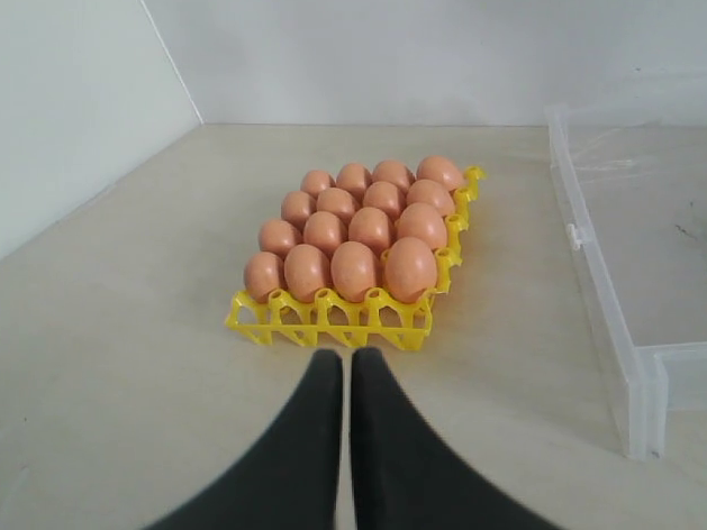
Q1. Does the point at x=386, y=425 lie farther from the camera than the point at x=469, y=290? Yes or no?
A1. no

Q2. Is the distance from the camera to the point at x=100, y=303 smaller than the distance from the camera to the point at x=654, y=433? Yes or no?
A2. no

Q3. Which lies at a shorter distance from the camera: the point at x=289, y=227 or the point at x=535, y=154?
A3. the point at x=289, y=227

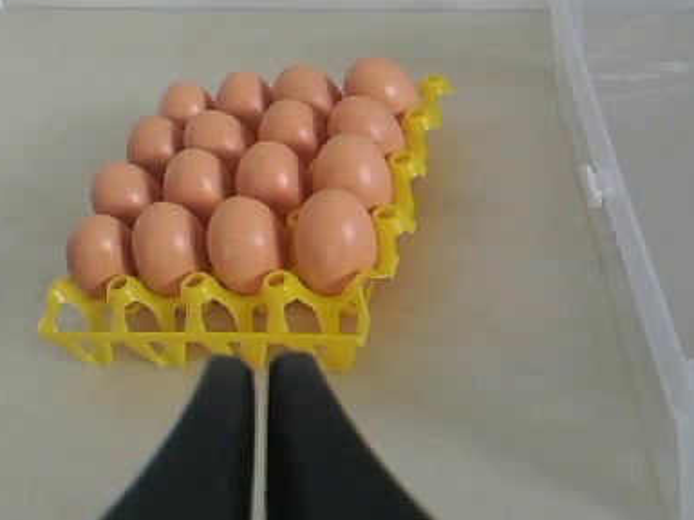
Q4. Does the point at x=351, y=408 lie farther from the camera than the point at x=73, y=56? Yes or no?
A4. no

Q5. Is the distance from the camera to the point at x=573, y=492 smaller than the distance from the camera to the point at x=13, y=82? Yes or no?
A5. yes

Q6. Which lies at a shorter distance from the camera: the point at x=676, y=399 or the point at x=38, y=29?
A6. the point at x=676, y=399

